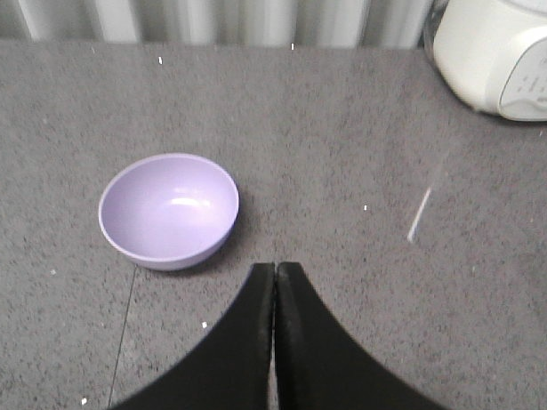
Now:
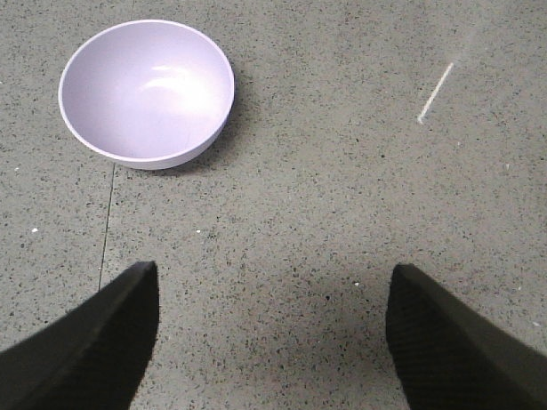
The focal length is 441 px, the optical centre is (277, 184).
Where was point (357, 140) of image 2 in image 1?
[342, 246]
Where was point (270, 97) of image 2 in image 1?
[269, 212]
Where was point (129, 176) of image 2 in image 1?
[147, 277]
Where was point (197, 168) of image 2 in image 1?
[206, 270]
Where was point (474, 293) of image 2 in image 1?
[453, 382]
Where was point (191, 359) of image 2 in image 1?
out of view
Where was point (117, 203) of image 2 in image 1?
[136, 300]
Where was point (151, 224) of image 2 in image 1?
[164, 319]
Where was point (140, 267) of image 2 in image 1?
on the gripper
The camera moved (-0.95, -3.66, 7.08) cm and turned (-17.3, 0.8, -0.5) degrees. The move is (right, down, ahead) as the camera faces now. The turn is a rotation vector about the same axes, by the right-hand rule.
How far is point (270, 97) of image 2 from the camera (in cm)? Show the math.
In image 1: (269, 212)
Lens distortion: small
Without the rotation = (269, 212) rotated by (17.3, -0.8, 0.5) degrees = (263, 77)
Disparity in y = 77 − 97 = -20 px
Pixels from centre = 77 − 184 = -107 px
Depth = (focal length × move down − pixels from centre × move ahead) / disparity = (441 × (-3.66) − (-107) × 7.08) / (-20) = (-1614.06 − (-757.56)) / (-20) = -856.5 / (-20) = 42.8 cm
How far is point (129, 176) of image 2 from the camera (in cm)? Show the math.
In image 1: (147, 277)
Lens distortion: small
Without the rotation = (147, 277) rotated by (17.3, -0.8, 0.5) degrees = (142, 141)
Disparity in y = 141 − 176 = -35 px
Pixels from centre = 141 − 184 = -43 px
Depth = (focal length × move down − pixels from centre × move ahead) / disparity = (441 × (-3.66) − (-43) × 7.08) / (-35) = (-1614.06 − (-304.44)) / (-35) = -1309.62 / (-35) = 37.4 cm
